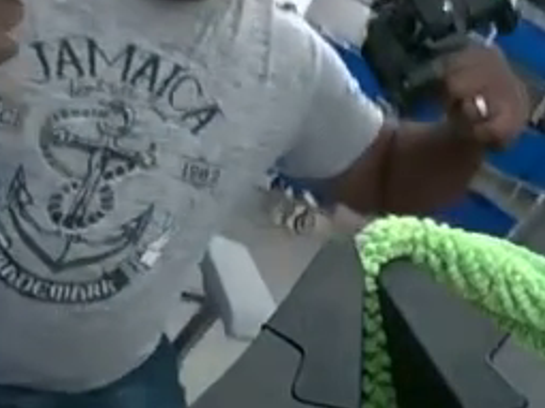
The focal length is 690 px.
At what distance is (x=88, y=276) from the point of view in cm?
68.3

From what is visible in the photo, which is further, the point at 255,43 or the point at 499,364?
the point at 255,43

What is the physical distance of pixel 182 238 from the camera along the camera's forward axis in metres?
0.700

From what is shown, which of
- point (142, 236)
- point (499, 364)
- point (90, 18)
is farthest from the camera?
point (142, 236)

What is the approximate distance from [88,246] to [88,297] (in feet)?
0.193

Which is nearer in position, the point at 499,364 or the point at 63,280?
the point at 499,364

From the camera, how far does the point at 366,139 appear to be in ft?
2.332

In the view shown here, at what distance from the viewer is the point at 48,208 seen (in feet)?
2.103

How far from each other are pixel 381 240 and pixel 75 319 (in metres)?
0.644

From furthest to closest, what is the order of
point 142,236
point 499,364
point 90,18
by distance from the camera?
point 142,236
point 90,18
point 499,364

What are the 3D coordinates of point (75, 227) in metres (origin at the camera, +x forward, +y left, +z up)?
(0.655, 0.184, -0.021)

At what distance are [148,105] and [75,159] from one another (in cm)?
8.1

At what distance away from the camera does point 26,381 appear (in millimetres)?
750

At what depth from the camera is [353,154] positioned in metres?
0.715

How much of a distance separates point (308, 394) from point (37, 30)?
0.576 metres

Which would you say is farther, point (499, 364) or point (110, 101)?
point (110, 101)

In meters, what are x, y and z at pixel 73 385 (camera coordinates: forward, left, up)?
(0.778, 0.217, -0.198)

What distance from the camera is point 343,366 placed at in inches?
2.68

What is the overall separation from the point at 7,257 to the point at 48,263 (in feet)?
0.122

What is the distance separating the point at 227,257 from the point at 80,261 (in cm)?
43.7

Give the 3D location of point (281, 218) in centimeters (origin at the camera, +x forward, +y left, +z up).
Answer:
(366.3, -4.7, -7.4)

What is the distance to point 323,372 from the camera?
2.64 inches

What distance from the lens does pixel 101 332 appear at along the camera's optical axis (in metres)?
0.729
